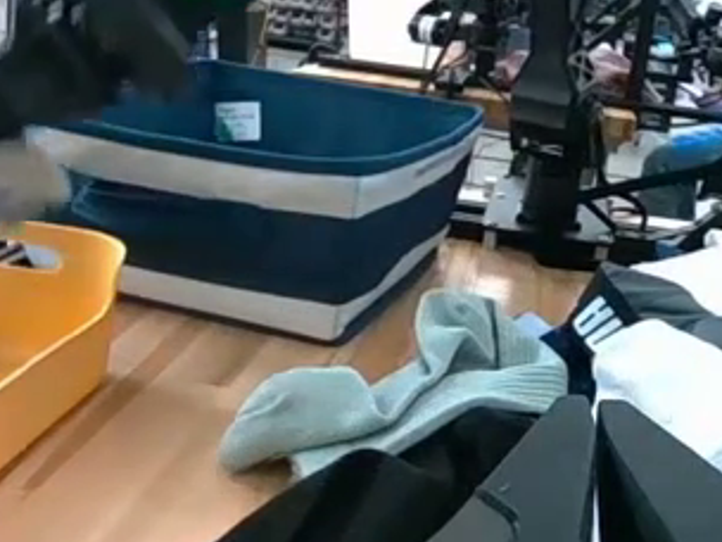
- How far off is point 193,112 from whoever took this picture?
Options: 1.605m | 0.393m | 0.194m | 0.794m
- 0.794m
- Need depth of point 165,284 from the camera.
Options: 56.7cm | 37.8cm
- 56.7cm
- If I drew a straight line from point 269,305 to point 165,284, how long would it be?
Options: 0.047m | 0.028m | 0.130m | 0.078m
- 0.078m
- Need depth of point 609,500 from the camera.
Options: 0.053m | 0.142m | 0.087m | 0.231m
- 0.087m
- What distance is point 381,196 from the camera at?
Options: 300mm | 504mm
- 504mm
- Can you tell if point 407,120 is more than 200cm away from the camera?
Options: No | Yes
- No
